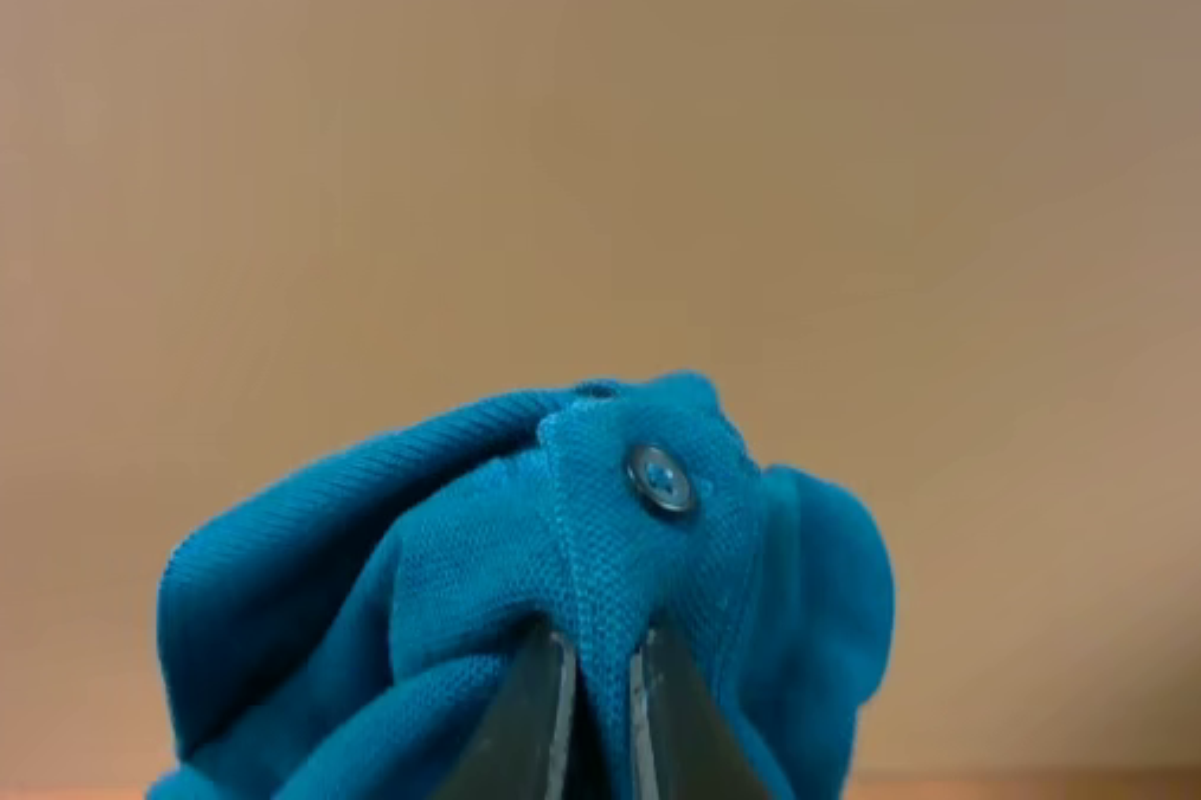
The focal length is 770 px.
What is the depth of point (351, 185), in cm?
34.1
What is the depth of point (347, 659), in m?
0.105
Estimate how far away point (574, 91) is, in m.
0.338
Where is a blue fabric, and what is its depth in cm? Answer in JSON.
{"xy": [351, 595], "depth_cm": 10.5}
